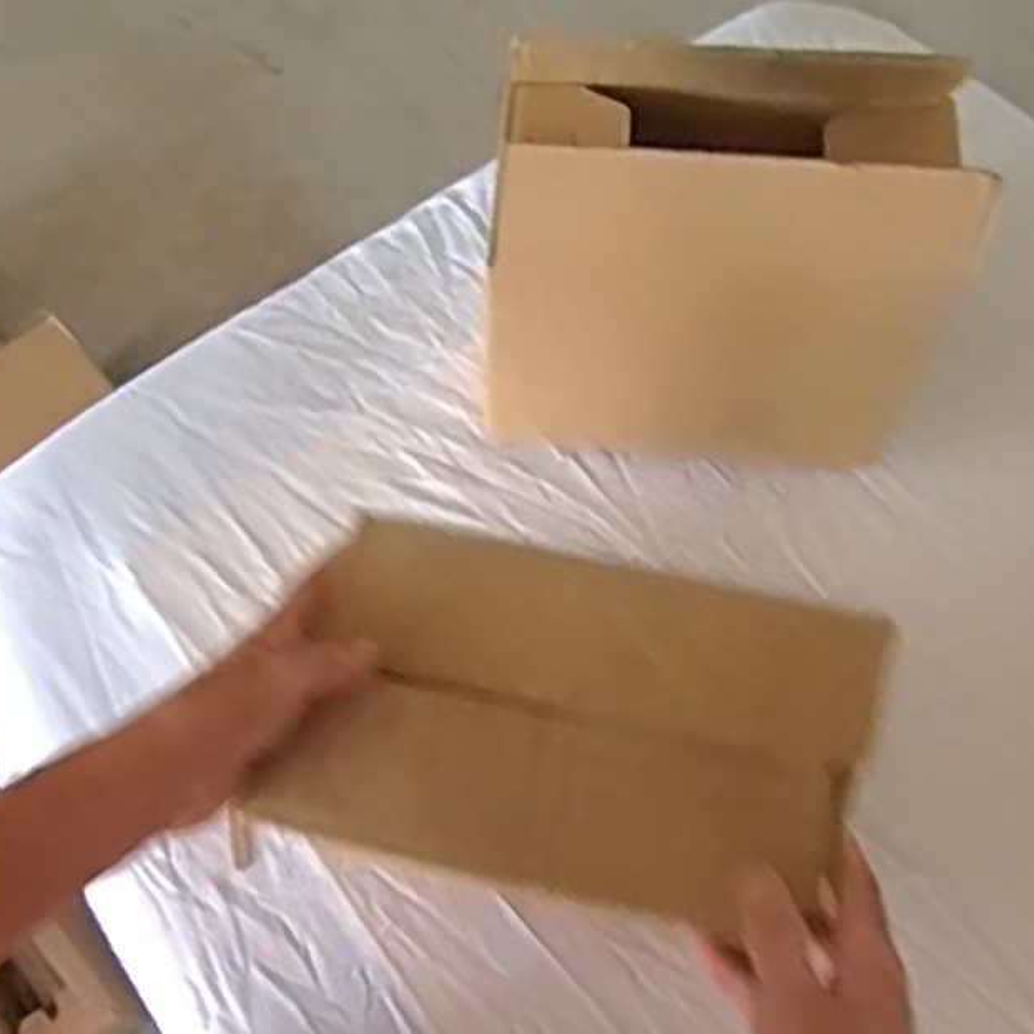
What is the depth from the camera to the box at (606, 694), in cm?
48.8
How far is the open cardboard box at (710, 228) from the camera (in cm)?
66.6
